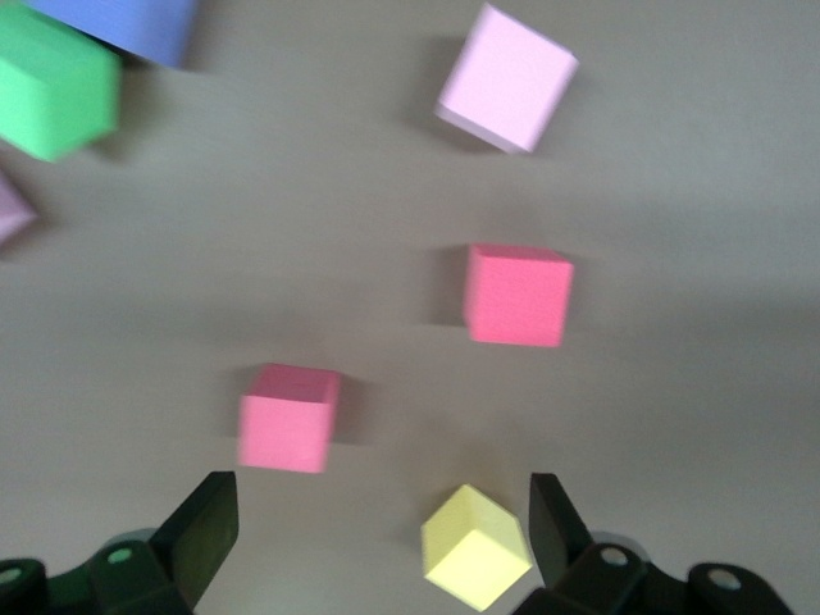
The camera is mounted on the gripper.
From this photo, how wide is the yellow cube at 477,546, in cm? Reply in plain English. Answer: About 8.8 cm across.
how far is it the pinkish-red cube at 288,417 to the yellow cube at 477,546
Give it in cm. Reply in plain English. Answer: 18.3 cm
